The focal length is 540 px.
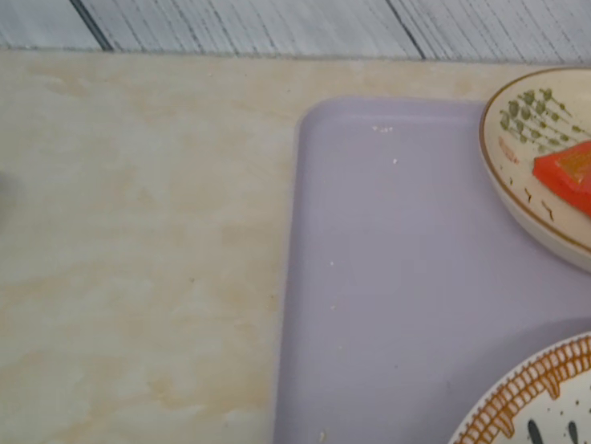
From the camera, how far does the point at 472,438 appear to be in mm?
168

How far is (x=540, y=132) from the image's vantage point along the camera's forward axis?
31.9 cm

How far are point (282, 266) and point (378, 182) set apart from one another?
78 millimetres

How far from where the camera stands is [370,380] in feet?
0.739

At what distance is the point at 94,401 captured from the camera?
240 mm

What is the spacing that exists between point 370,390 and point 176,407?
73 mm

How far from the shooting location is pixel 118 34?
0.428 m

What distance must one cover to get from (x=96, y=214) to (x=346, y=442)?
17.0cm

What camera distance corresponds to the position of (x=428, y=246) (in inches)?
10.64

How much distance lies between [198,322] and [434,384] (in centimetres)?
10.5

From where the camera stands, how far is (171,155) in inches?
13.33

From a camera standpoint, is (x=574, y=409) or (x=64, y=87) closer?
(x=574, y=409)

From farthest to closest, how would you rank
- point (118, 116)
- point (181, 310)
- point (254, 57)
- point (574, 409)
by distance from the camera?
point (254, 57) > point (118, 116) > point (181, 310) > point (574, 409)

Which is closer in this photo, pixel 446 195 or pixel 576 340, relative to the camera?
pixel 576 340

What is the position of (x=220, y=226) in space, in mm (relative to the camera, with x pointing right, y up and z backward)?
(-33, -3, -297)

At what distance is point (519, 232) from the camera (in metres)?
0.270

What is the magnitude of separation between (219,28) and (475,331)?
28.8 centimetres

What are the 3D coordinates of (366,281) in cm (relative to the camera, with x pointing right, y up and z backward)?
(3.5, -2.7, -25.9)

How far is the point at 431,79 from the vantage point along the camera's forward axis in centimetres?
38.6

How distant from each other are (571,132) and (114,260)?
0.267m

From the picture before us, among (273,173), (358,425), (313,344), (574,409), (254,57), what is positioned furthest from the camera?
(254,57)

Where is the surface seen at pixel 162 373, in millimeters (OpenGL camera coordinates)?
(-49, -57, -244)
